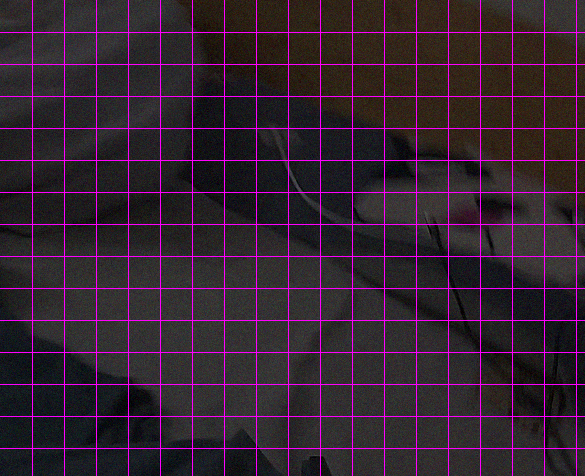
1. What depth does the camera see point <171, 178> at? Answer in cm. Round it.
About 61 cm from the camera.
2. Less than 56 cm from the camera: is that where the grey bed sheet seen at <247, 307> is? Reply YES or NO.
YES
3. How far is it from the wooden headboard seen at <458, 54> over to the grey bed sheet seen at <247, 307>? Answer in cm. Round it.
Best guess: 63 cm.
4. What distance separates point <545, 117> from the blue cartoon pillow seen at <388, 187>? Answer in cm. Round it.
Straight line: 36 cm.
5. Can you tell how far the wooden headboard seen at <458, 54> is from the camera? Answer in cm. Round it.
Looks like 82 cm.
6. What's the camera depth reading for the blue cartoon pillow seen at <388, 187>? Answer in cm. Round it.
Estimated at 61 cm.
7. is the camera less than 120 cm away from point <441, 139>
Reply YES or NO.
YES
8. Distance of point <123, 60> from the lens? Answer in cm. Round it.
56 cm or so.
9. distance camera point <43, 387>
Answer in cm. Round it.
About 24 cm from the camera.
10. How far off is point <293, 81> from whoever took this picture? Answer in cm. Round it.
Depth: 98 cm.
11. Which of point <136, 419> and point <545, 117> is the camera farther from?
My answer is point <545, 117>.
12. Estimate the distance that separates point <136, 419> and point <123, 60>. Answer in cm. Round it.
Straight line: 45 cm.
